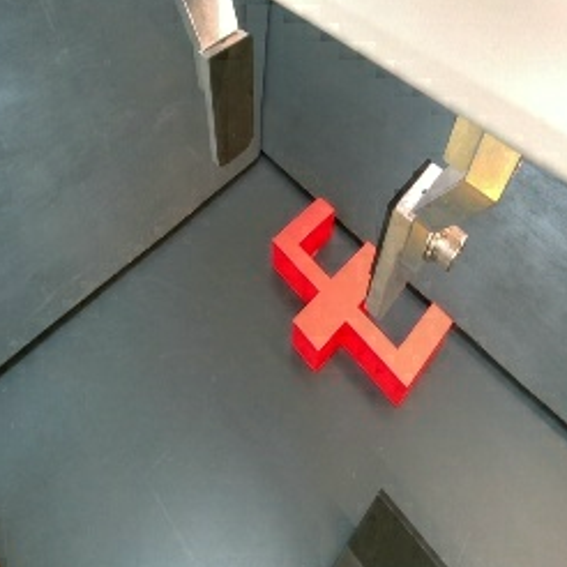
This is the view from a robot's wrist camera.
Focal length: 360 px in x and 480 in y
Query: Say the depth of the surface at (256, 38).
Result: 42.3 cm
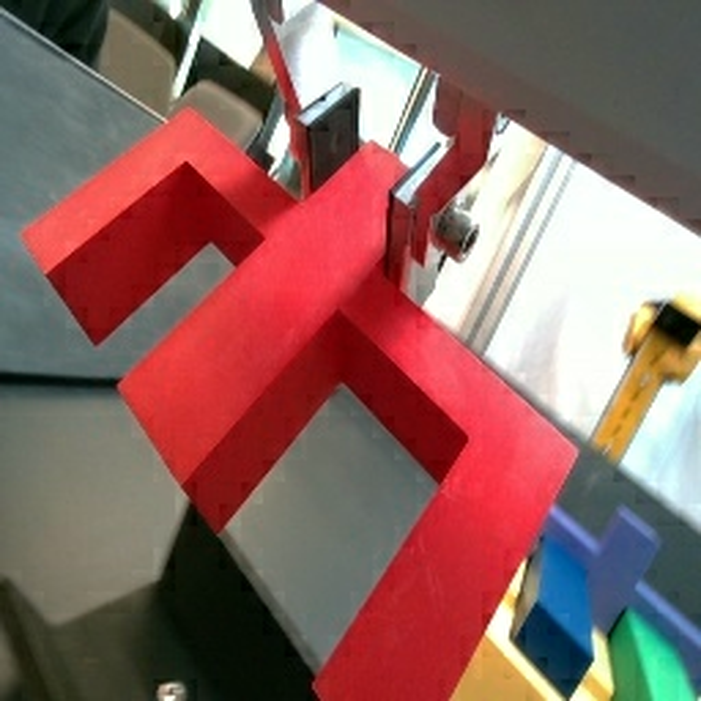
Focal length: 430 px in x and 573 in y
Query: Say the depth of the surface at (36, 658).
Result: 13.9 cm
